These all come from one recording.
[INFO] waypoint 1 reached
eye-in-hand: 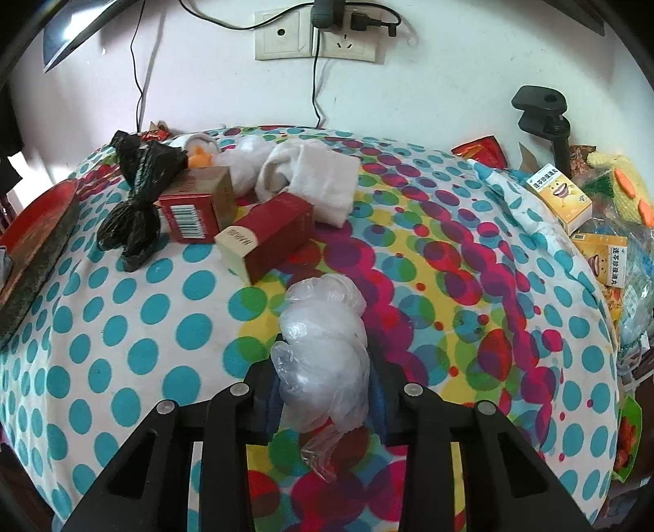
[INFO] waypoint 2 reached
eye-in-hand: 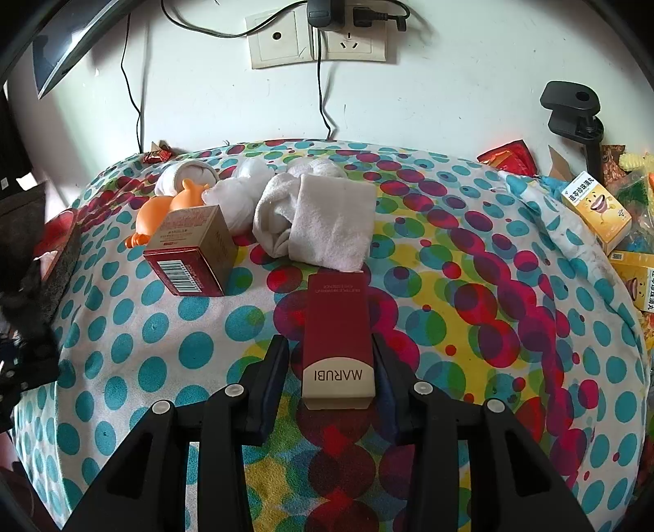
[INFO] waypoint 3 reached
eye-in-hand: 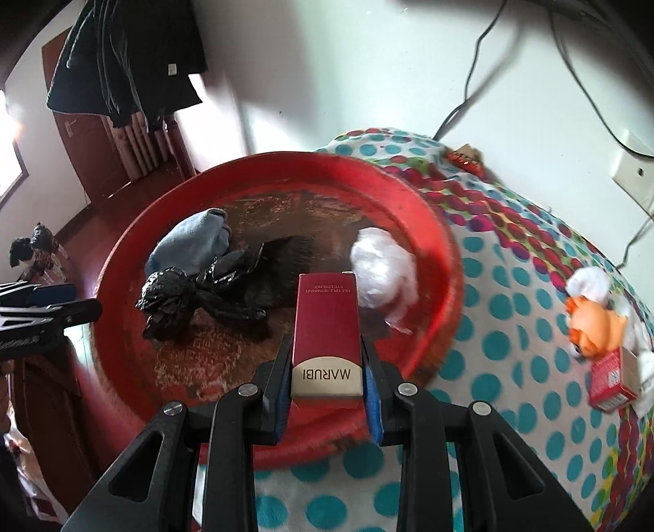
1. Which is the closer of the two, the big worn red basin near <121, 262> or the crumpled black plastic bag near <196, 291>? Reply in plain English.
The crumpled black plastic bag.
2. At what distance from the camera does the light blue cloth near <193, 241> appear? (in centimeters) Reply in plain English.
Roughly 20.0 centimetres.
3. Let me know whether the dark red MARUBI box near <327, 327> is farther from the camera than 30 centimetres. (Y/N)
N
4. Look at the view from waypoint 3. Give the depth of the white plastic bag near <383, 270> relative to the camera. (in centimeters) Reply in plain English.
Estimated at 16.0 centimetres.
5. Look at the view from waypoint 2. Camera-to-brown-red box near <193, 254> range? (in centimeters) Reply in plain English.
Depth: 12.5 centimetres.
